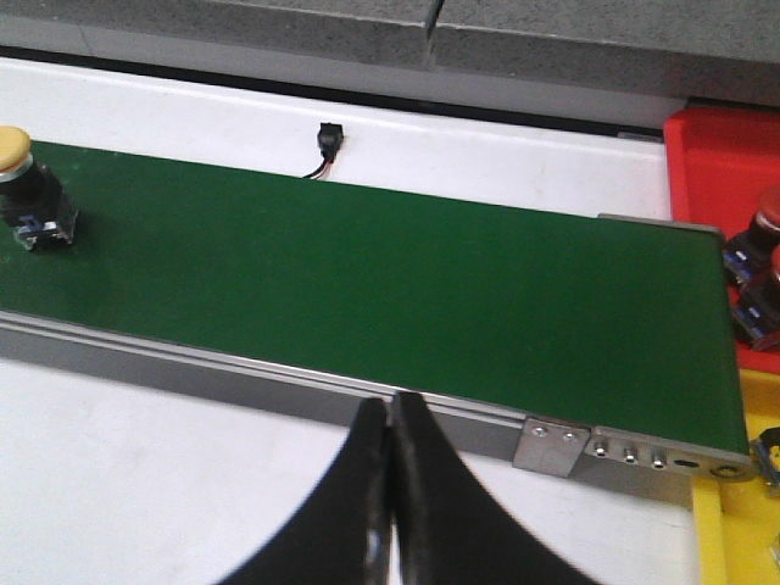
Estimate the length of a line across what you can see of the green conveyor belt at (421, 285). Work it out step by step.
Actual size ~ 41.2 cm
Opposite edges: (79, 222), (732, 344)
Size in the image = sqrt((732 - 79)**2 + (344 - 222)**2) = 664 px
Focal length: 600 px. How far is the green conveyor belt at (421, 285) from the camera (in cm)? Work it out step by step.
Depth = focal length * actual size / size in the image = 600 * 41.2 / 664 = 37.2 cm
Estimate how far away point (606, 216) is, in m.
0.396
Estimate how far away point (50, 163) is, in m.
0.444
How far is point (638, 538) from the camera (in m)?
0.343
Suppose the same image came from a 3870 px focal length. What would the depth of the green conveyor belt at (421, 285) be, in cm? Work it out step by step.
Depth = focal length * actual size / size in the image = 3870 * 41.2 / 664 = 240.1 cm
